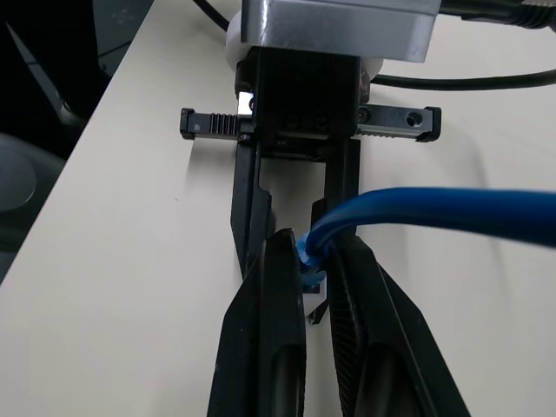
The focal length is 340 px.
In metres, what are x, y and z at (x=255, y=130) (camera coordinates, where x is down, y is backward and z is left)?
(-0.027, -0.119, 0.006)

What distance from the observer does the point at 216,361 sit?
60 mm

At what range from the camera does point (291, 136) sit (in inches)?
4.75

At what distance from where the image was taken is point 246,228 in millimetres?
127

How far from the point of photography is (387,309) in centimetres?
6.4

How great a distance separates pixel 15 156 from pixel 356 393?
313 mm

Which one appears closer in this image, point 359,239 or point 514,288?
point 359,239

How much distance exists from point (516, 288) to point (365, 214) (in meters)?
0.155

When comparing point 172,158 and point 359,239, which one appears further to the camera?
point 172,158

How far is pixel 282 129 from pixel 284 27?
4.3 centimetres

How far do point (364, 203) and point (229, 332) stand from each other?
3.4cm

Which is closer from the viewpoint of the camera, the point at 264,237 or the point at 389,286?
the point at 389,286

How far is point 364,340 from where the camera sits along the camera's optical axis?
0.060 metres

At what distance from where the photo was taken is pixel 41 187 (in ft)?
0.890

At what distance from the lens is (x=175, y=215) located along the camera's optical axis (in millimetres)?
163

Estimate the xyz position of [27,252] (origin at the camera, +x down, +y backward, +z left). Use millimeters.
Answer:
(20, -154, 111)

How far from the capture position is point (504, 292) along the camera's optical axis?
6.57 inches

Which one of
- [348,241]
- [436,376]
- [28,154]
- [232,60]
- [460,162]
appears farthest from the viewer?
[28,154]

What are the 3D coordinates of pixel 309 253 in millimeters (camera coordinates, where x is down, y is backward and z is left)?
(11, -82, -9)

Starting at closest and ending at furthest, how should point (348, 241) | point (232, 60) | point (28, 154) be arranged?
1. point (348, 241)
2. point (232, 60)
3. point (28, 154)

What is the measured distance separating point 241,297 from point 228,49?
9.3cm

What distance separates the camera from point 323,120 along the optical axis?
0.373 ft

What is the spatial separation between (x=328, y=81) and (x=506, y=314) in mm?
142
